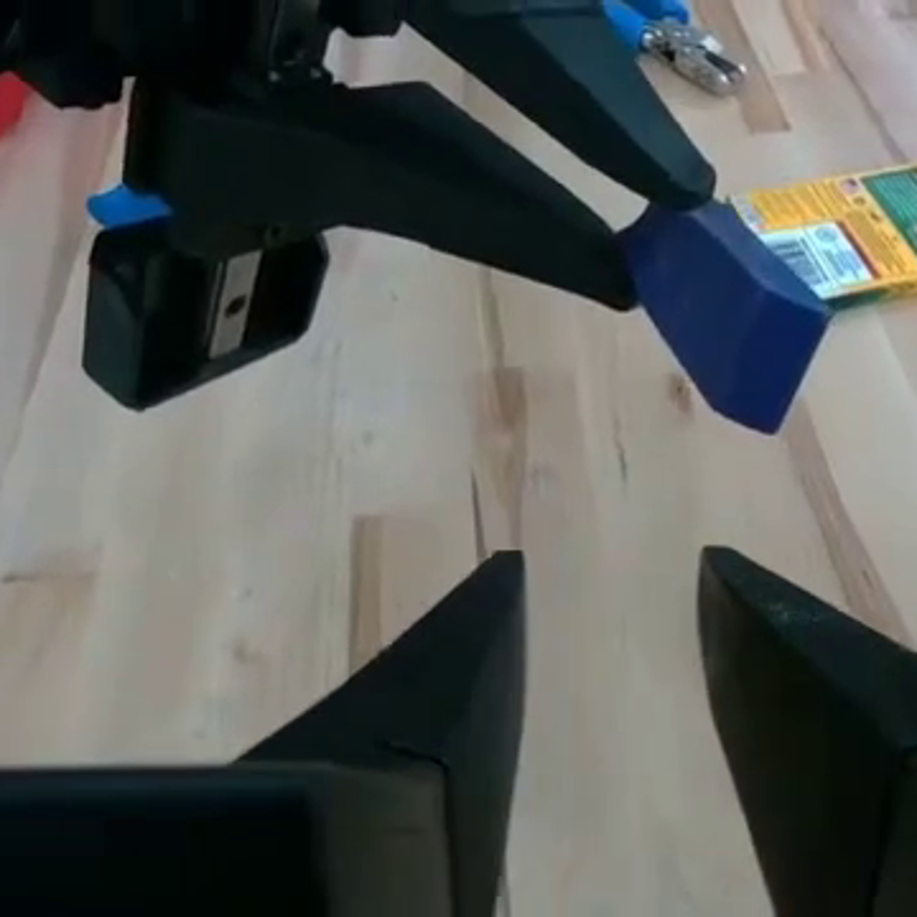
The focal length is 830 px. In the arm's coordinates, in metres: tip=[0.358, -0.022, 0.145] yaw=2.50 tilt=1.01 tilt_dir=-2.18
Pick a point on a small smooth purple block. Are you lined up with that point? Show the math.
Small smooth purple block: at (737, 314)
Going straight down, the gripper lands at: (616, 857)
Error right in the image ~ 0.015 m
Error up in the image ~ 0.027 m
Image right, in the arm's axes = (cos(yaw), sin(yaw)) = (cos(2.50), sin(2.50)) = (-0.801, 0.598)
Image up, in the arm's axes = (-sin(yaw), cos(yaw)) = (-0.598, -0.801)
Move = error right * image right + error up * image up = 0.015 * (-0.801, 0.598) + 0.027 * (-0.598, -0.801) = (-0.028, -0.013) m
Goal = tip + move = (0.358, -0.022) + (-0.028, -0.013) = (0.330, -0.035) m
Distance to move = sqrt((-0.028)**2 + (-0.013)**2) = 0.031 m
Lined up (within 0.02 m)? 0.031 >= 0.02, so no
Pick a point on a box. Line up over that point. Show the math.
Box: at (885, 233)
Going straight down, the gripper lands at: (616, 857)
Error right in the image ~ 0.132 m
Error up in the image ~ 0.252 m
Image right, in the arm's axes = (cos(yaw), sin(yaw)) = (cos(2.50), sin(2.50)) = (-0.801, 0.598)
Image up, in the arm's axes = (-sin(yaw), cos(yaw)) = (-0.598, -0.801)
Move = error right * image right + error up * image up = 0.132 * (-0.801, 0.598) + 0.252 * (-0.598, -0.801) = (-0.256, -0.123) m
Goal = tip + move = (0.358, -0.022) + (-0.256, -0.123) = (0.102, -0.145) m
Distance to move = sqrt((-0.256)**2 + (-0.123)**2) = 0.284 m
Lined up before moving (within 0.02 m)? 0.284 >= 0.02, so no
